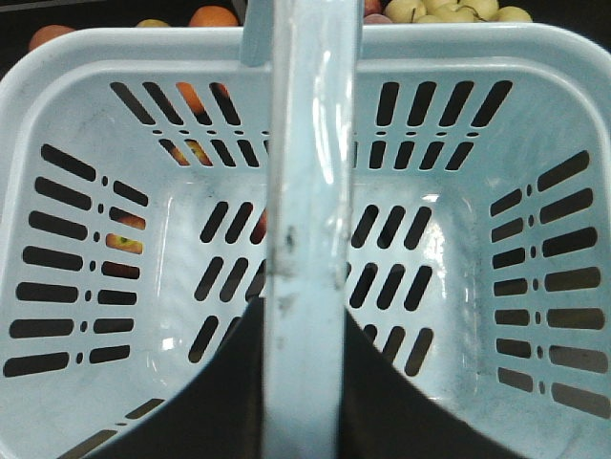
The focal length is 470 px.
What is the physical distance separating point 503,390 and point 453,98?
6.37 inches

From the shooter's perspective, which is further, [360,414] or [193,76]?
[193,76]

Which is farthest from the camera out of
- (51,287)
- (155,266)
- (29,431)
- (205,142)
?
(155,266)

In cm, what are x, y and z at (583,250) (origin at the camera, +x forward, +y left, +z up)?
(20.0, -12.1, -1.7)

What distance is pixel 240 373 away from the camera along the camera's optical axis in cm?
8.0

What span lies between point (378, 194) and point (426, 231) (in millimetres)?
41

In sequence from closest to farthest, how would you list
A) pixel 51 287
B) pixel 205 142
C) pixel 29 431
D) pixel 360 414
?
pixel 360 414
pixel 29 431
pixel 51 287
pixel 205 142

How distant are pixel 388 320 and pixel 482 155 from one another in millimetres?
119

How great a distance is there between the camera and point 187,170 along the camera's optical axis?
33.2 cm

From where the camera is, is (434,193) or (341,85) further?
(434,193)

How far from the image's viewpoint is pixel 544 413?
0.220 m

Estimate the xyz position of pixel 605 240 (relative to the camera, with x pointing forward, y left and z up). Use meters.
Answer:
(0.190, -0.124, -0.012)

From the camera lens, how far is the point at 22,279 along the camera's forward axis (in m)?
0.215

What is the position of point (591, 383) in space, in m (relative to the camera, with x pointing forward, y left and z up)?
(0.195, -0.122, -0.071)

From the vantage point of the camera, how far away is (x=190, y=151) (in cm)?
30.1

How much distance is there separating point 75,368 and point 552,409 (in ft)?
0.781

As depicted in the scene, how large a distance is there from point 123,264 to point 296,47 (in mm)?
251

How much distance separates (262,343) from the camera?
0.286 ft

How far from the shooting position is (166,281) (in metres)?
0.330

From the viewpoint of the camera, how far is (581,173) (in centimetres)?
19.9

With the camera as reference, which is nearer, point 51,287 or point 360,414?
point 360,414

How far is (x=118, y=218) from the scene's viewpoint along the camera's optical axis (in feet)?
0.994

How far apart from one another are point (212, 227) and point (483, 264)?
0.601 ft
